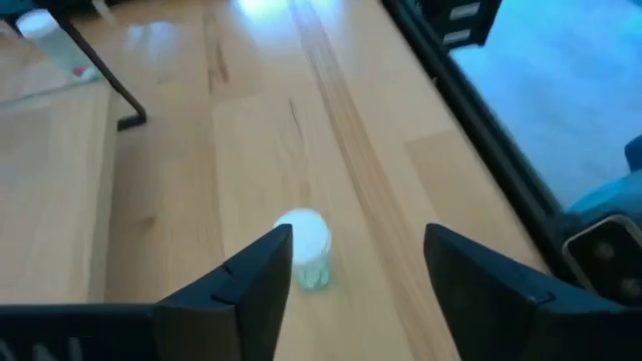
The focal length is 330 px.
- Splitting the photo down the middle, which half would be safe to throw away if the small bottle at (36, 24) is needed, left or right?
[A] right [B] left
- A
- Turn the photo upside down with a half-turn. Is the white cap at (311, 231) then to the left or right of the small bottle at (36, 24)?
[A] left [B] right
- A
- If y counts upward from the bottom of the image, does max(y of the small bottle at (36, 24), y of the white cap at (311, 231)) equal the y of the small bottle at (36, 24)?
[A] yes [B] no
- A
